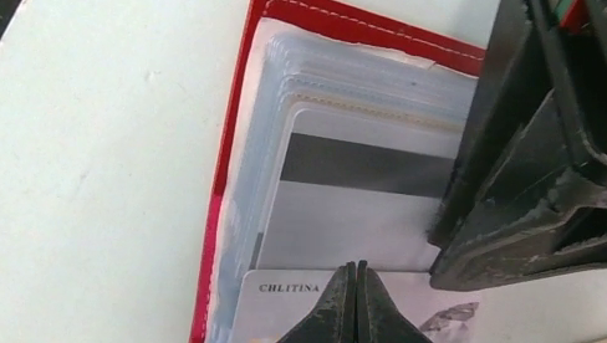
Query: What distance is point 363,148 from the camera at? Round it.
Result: 14cm
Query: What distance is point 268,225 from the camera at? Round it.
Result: 14cm
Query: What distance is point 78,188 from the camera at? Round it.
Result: 14cm
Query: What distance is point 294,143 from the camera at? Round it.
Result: 13cm
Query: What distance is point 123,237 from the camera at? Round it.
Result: 15cm
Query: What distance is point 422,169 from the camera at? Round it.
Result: 15cm
